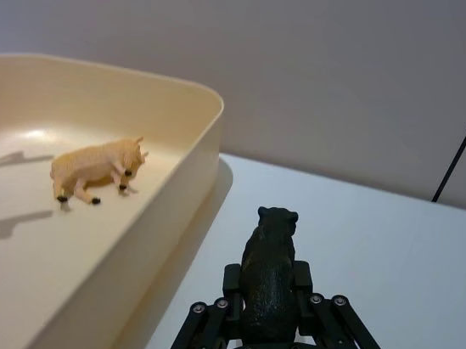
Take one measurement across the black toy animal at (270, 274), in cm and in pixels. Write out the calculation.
True span ≈ 2.5 cm
Edges: (240, 275), (293, 274)
Apparent span = sqrt((293 - 240)^2 + (275 - 274)^2) = 53 px
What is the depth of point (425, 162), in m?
0.314
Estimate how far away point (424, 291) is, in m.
0.251
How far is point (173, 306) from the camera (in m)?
0.222
